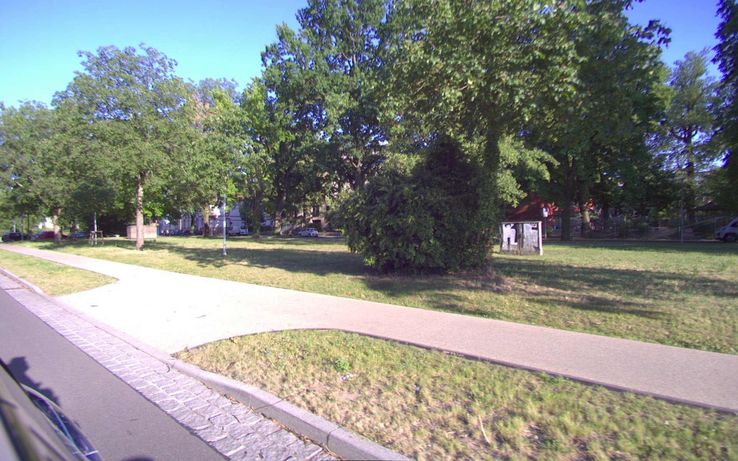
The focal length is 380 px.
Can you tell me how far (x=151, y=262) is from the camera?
639 inches

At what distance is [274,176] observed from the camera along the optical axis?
48.7 m

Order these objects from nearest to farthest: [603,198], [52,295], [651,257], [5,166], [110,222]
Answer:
1. [52,295]
2. [651,257]
3. [5,166]
4. [603,198]
5. [110,222]

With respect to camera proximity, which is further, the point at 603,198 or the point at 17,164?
the point at 603,198

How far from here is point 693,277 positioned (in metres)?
8.73

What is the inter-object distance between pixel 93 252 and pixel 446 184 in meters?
22.5

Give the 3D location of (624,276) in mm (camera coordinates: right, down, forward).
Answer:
(5945, 1054, 8727)

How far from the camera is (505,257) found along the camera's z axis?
13.7m

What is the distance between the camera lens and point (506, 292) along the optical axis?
7.02m

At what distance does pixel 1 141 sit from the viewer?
29684 millimetres

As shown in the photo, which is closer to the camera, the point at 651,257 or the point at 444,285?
the point at 444,285

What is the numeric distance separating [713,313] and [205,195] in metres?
23.0

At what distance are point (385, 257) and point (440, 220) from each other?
1626mm

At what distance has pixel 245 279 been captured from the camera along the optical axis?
1077 cm

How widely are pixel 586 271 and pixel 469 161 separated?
4075mm

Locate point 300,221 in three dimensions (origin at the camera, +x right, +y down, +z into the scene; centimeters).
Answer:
(-1124, -127, 6912)

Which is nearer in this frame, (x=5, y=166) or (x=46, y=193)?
(x=5, y=166)

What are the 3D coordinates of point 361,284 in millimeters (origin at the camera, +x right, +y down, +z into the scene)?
(-46, 1226, 8784)

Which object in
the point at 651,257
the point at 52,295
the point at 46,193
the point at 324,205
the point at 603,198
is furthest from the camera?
the point at 324,205

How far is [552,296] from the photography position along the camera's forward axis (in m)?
6.56

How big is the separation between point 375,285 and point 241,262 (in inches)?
280

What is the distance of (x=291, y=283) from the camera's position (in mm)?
9590

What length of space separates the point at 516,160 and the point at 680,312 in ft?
41.9
